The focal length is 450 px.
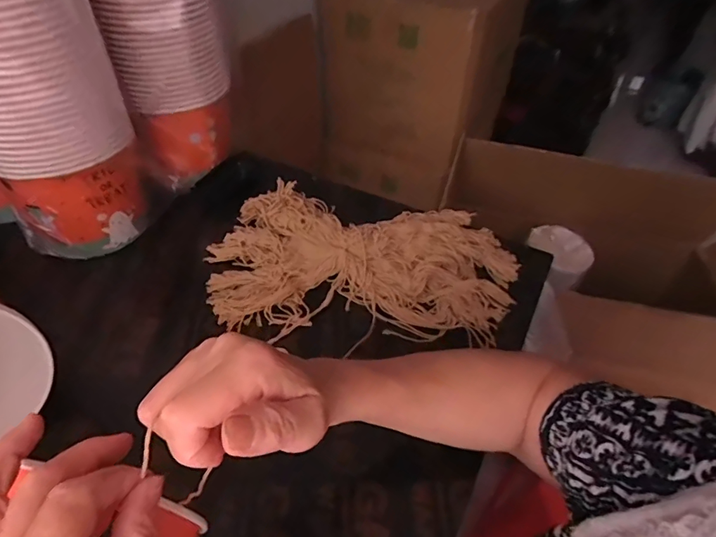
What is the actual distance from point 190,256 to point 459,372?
0.51m

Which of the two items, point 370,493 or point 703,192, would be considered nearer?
point 370,493

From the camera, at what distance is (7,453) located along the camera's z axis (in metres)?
0.22

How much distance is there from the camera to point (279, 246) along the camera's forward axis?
1.905 ft

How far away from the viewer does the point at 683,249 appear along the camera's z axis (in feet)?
3.83

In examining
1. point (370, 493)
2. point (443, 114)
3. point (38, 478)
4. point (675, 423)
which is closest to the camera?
point (38, 478)

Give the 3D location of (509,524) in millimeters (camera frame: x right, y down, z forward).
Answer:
(285, 484, 855)

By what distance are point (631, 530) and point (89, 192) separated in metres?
0.58

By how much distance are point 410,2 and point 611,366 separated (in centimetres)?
93.8

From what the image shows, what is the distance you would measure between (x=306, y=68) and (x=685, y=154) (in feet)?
6.10

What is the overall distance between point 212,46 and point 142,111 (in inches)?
4.96

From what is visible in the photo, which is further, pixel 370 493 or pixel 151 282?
pixel 151 282

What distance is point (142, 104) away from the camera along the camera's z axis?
590mm

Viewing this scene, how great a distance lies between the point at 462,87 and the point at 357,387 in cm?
114.3

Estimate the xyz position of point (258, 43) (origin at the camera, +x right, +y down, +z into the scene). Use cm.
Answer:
(-28.4, -64.6, 129.8)

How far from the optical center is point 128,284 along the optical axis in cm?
53.9

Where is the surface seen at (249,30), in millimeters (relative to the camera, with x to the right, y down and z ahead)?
(-312, -684, 1302)

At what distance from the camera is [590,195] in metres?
1.12

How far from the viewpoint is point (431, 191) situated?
1557 millimetres

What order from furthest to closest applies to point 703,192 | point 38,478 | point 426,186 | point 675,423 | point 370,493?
point 426,186 → point 703,192 → point 370,493 → point 675,423 → point 38,478

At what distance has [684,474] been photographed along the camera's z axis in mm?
235

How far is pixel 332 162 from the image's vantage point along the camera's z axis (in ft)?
5.07

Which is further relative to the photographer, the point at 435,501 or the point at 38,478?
the point at 435,501
